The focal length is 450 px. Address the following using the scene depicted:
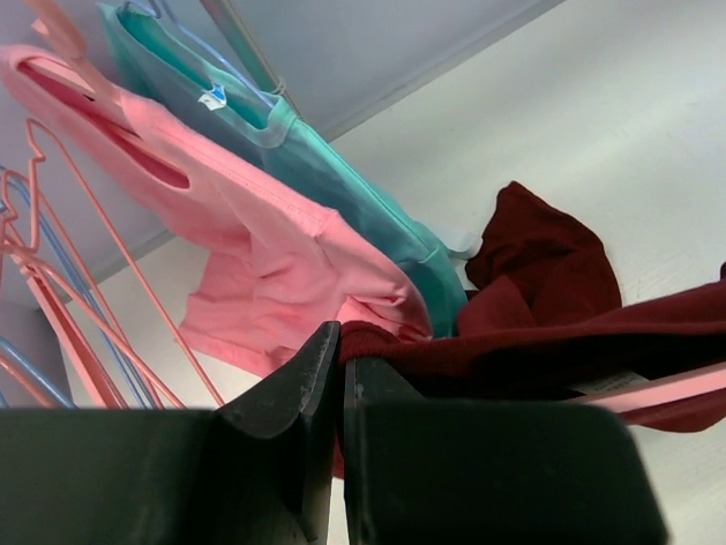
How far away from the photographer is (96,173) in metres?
0.564

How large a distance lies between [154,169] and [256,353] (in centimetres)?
27.5

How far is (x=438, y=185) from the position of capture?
614mm

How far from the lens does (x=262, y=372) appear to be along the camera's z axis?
566mm

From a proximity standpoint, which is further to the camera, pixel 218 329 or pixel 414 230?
pixel 218 329

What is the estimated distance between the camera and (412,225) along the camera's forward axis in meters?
0.293

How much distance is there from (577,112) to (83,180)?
2.076ft

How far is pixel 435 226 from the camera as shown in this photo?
1.887 feet

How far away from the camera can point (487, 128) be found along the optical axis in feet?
2.047

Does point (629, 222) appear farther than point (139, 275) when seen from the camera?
No

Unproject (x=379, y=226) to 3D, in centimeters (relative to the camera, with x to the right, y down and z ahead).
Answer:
(1.1, -3.1, 31.0)

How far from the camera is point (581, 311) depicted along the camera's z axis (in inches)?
19.39

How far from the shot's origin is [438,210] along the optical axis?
0.602 m

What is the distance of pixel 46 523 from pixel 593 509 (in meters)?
0.036

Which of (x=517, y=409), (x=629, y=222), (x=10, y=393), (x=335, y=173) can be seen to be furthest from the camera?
(x=10, y=393)

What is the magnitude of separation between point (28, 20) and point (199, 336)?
390 mm

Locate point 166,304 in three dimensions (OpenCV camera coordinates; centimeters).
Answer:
(-28.8, 4.7, 65.6)

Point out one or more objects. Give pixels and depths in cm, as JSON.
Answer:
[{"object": "teal garment", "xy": [341, 181], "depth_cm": 29.6}, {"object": "maroon hem", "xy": [548, 285], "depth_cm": 50.9}, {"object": "pink garment", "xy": [283, 262], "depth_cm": 52.1}]
